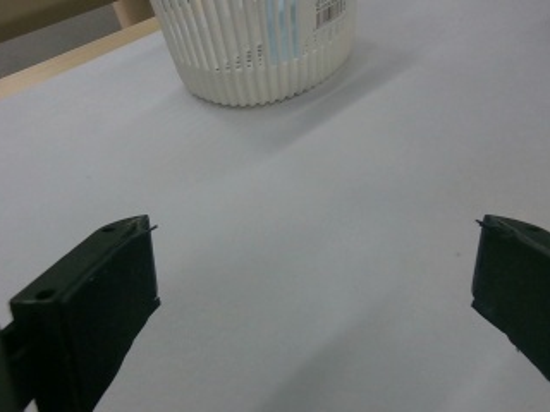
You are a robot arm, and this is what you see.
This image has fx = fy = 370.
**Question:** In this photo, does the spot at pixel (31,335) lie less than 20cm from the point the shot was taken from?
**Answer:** Yes

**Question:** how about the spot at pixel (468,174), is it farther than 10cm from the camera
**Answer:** Yes

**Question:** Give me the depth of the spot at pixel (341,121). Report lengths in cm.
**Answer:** 26.8

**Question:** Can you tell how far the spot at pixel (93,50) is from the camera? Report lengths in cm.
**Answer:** 41.9

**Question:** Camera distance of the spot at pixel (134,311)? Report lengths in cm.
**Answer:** 8.3

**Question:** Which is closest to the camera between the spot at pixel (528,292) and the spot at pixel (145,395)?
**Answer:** spot at pixel (528,292)

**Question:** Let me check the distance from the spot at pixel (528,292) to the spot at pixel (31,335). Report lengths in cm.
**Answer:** 9.5

